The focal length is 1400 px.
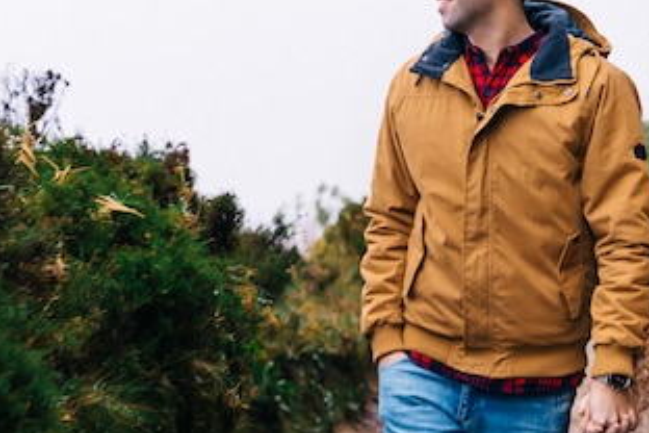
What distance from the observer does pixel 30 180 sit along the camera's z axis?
4315 mm

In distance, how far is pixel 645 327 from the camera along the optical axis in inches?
145

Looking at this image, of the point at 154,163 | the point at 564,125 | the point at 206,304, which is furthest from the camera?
the point at 154,163

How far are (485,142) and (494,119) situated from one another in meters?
0.07

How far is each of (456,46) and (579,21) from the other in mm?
385

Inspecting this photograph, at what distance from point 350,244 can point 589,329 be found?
8997 mm

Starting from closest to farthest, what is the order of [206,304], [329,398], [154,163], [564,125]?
[564,125]
[206,304]
[154,163]
[329,398]

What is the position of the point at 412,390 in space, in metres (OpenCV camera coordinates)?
(0.25, 0.48, 3.94)

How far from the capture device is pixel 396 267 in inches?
161

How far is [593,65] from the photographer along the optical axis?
3874 mm

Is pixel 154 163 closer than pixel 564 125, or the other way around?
pixel 564 125

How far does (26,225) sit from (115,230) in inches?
32.6

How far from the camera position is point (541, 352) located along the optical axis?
3.85 m

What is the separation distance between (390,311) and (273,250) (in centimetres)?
344

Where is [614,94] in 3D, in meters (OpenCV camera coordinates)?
(0.80, -0.34, 3.84)

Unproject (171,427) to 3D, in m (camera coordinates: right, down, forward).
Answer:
(-0.46, 0.64, 4.31)

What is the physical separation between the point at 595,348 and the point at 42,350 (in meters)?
1.41

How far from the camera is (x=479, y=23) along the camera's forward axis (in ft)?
13.3

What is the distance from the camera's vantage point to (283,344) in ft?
27.1

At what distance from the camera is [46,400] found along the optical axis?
2.89 m

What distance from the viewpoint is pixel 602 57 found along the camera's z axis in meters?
3.95

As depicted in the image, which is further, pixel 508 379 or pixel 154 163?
pixel 154 163

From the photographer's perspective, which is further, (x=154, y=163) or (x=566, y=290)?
(x=154, y=163)
